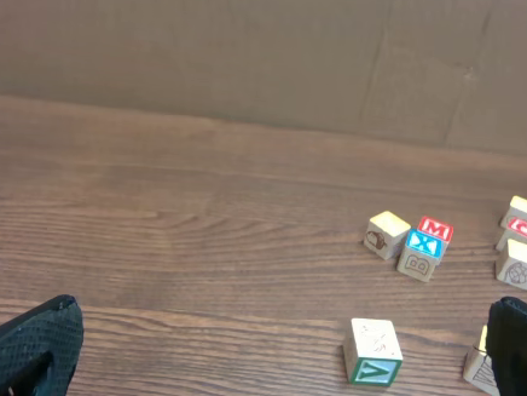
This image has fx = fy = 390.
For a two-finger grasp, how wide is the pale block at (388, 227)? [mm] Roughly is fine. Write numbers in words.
thirty-six millimetres

